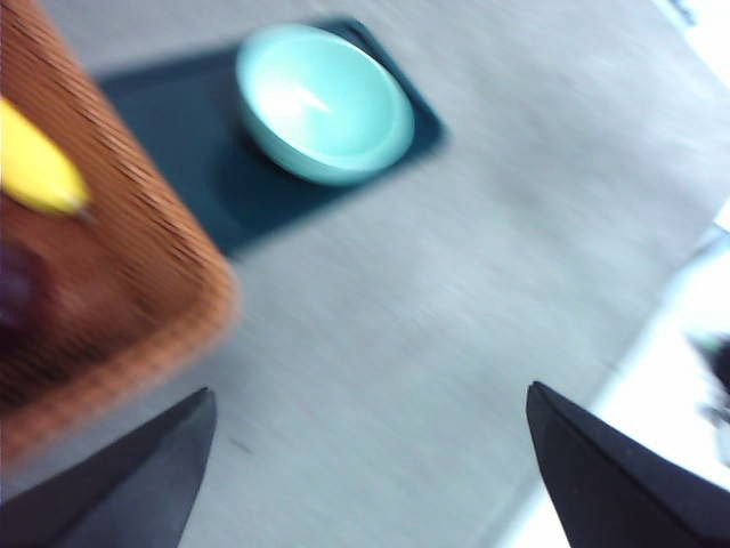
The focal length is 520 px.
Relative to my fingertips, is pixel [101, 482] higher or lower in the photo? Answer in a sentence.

Pixel [101, 482] is lower in the photo.

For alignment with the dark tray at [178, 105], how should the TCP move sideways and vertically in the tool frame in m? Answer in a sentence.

Go 0.144 m to the left and 0.054 m up.

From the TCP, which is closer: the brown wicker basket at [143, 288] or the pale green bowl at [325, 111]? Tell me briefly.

Nearer: the brown wicker basket

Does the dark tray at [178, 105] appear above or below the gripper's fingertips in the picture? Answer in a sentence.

In the picture, the dark tray at [178, 105] is above the gripper's fingertips.

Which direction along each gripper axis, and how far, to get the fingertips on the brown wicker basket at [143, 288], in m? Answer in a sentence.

Measured from the fingertips in the gripper frame, the brown wicker basket at [143, 288] lies 0.134 m to the left, 0.042 m down and 0.174 m forward.

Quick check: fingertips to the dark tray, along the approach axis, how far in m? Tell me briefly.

0.295 m.

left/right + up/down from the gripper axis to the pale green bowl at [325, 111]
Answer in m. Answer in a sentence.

In the end effector's frame, pointing the fingers straight at the pale green bowl at [325, 111] calls for a shift of 0.041 m to the left and 0.047 m up.

